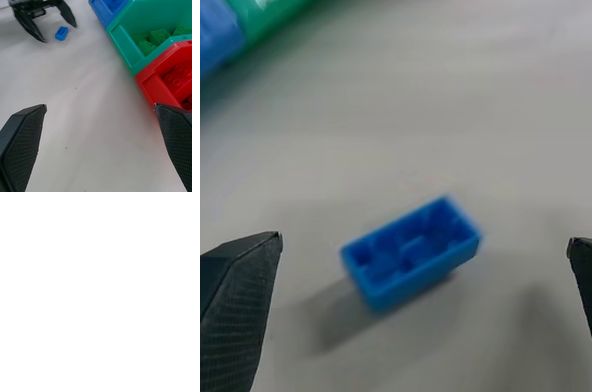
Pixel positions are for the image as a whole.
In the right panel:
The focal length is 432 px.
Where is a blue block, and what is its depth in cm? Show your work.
Location: (410, 251)
Edges: (354, 284), (470, 221)
Span in the image = √((470 − 354)² + (284 − 221)²) = 132 px
True span ≈ 3.3 cm
Depth = focal length × true span / span in the image = 432 × 3.3 / 132 = 10.8 cm
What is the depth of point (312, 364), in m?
0.104
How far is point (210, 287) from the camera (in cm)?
6.8
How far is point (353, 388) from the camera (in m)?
0.100
